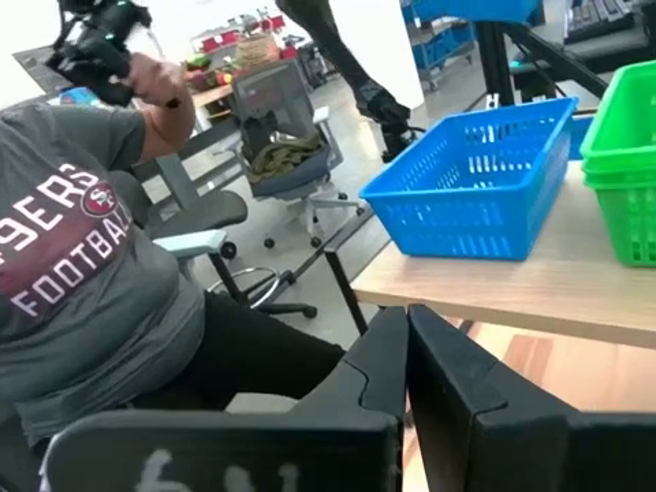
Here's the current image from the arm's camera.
Question: I need to know if the spot at pixel [600, 243] is closer than 47 centimetres to the camera. Write 1 for yes and 0 for no.
Answer: 1

Question: Does the spot at pixel [476, 215] appear closer to the camera than the spot at pixel [23, 469] in this picture? Write 1 for yes and 0 for no.
Answer: 1

Question: Give me the direct distance from the spot at pixel [23, 469] to the spot at pixel [476, 215]. Answer in cm. Roughly is fine.
Answer: Approx. 86 centimetres.

Question: Which has the larger depth value, the spot at pixel [120, 252] or the spot at pixel [584, 375]?
Answer: The spot at pixel [120, 252].

